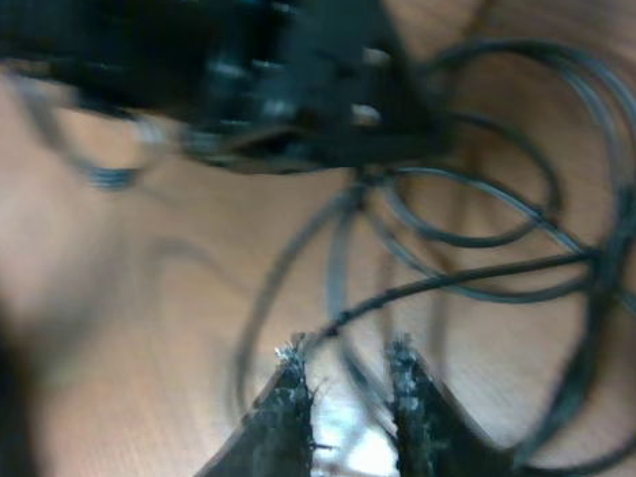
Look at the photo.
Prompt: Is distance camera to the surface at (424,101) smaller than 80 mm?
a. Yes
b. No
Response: b

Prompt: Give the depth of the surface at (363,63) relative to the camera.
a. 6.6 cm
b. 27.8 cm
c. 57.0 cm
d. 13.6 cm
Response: d

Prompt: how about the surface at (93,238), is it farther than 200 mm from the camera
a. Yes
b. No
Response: a

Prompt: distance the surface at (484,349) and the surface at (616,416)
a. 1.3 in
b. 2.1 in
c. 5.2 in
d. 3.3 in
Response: b

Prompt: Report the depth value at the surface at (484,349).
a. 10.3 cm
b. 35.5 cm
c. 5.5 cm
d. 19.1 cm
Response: d

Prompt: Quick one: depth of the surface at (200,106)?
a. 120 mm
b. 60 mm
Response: a

